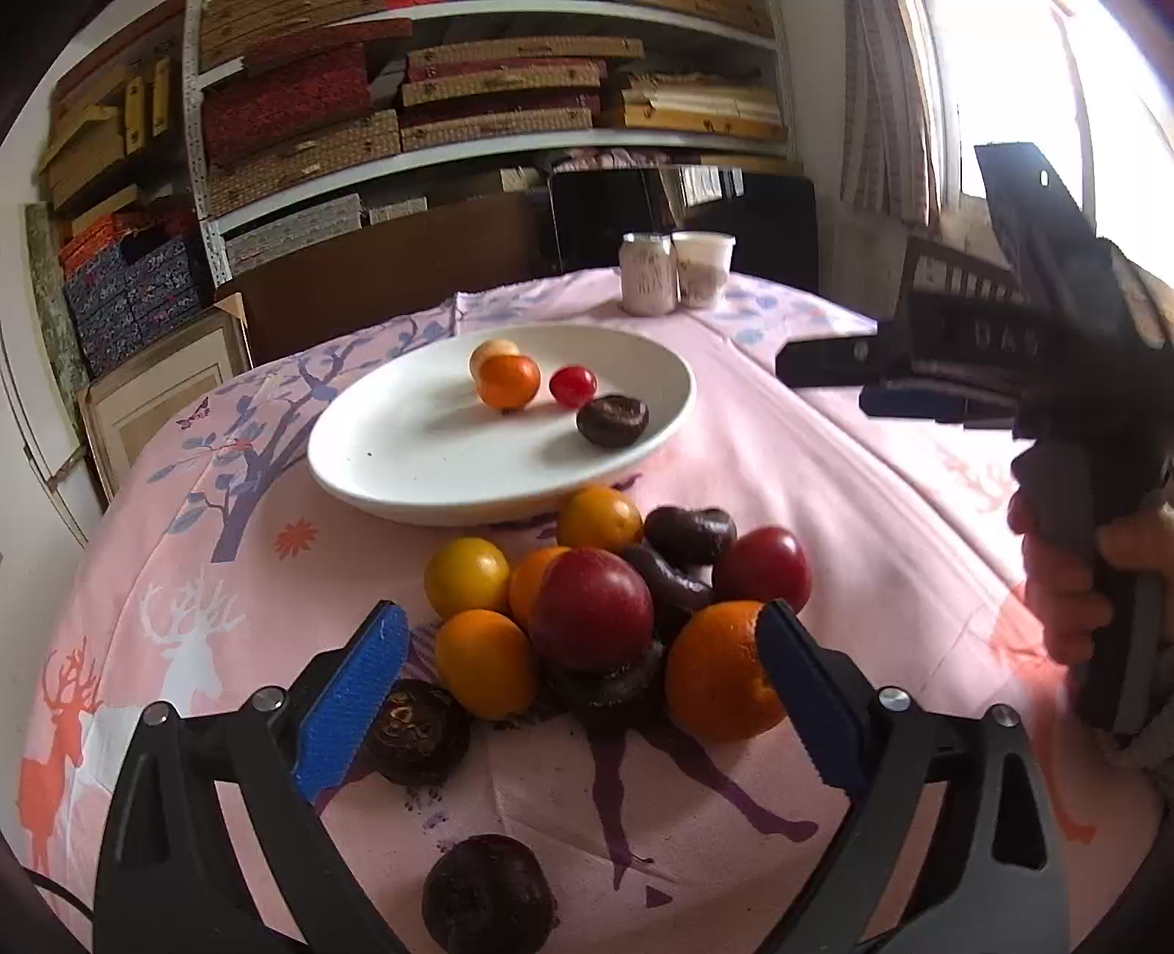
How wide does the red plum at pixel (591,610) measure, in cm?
Probably around 3.6 centimeters.
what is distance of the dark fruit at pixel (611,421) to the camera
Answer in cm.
Close to 25.0 centimeters.
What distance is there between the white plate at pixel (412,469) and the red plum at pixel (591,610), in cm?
Roughly 18.5 centimeters.
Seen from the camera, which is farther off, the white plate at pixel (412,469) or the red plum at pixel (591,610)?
That would be the white plate.
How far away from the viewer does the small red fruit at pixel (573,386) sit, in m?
Looks like 0.294 meters.
